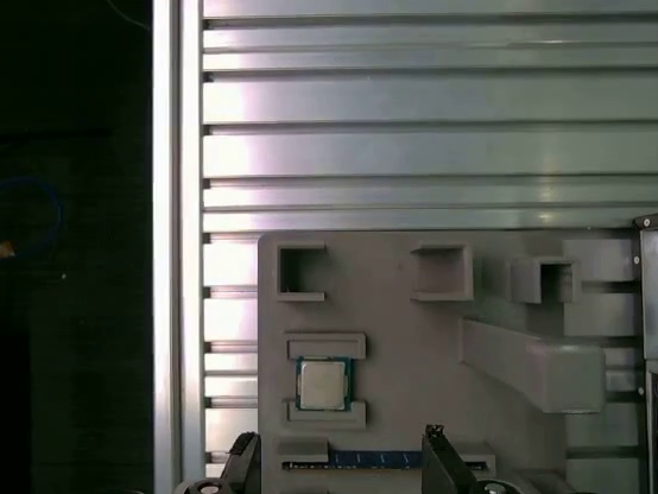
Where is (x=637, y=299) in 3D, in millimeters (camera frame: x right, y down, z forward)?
(224, 39, 344)

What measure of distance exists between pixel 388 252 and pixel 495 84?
0.15 m

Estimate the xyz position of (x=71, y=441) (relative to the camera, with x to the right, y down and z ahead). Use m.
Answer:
(-0.648, 0.489, 1.136)

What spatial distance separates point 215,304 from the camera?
33.9 centimetres

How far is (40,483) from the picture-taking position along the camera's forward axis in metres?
1.13

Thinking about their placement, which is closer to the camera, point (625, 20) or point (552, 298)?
point (552, 298)

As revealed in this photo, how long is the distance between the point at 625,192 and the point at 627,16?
5.20 inches

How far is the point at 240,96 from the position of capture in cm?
35.0

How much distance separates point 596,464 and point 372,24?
0.36m

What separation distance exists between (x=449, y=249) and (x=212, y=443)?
0.22 m

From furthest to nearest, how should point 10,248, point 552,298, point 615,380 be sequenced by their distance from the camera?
point 10,248
point 615,380
point 552,298

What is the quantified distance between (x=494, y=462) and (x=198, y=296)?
0.23 metres

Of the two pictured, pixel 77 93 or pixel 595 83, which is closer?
pixel 595 83

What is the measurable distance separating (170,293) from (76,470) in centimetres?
108.6

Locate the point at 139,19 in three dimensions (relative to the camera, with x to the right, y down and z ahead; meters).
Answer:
(-0.492, -0.590, 1.216)

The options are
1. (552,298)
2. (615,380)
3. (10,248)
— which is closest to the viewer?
(552,298)

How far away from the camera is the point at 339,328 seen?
1.090 feet

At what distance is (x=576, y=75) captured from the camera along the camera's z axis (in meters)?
0.35

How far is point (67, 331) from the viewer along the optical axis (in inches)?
45.60

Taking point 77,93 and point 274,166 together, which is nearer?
point 274,166

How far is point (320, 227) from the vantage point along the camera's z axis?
13.56 inches

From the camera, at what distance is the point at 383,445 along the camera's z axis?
0.33 meters

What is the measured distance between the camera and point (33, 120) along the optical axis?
1.20 meters
